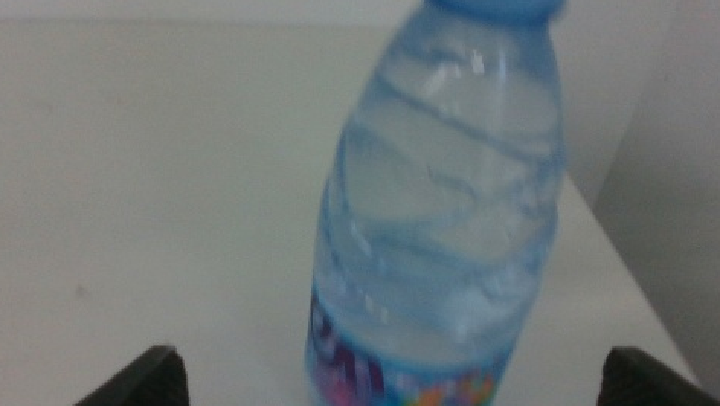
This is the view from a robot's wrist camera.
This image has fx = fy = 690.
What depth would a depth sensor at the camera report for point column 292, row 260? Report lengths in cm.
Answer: 30.0 centimeters.
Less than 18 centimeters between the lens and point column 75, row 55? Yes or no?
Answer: No.
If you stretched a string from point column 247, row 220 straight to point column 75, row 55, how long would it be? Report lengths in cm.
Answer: 17.2 centimeters.
